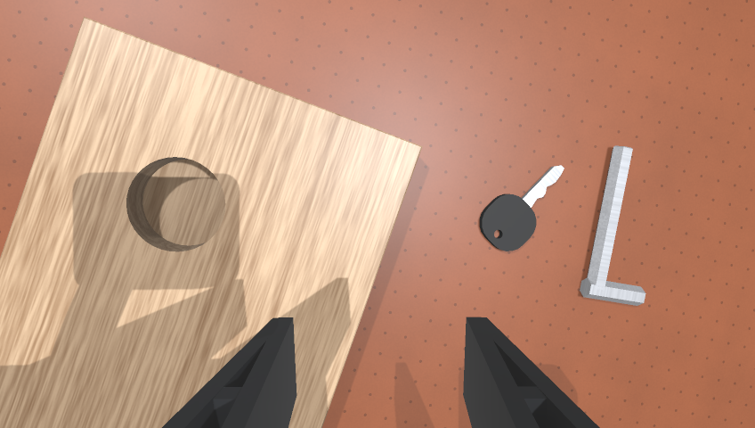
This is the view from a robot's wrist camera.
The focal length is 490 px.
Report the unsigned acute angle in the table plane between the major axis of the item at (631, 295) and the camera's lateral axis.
79°
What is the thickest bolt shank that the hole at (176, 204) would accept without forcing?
36 millimetres
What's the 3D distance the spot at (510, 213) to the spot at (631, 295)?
69 millimetres
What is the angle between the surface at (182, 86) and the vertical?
90°
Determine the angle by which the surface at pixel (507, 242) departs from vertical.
90°
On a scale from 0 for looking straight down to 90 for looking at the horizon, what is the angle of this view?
9°
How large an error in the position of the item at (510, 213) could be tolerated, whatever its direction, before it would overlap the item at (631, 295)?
21 millimetres
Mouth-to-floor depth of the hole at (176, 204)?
19 millimetres
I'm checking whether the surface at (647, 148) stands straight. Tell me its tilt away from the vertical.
90°
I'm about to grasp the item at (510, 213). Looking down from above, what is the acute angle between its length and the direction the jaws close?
45°
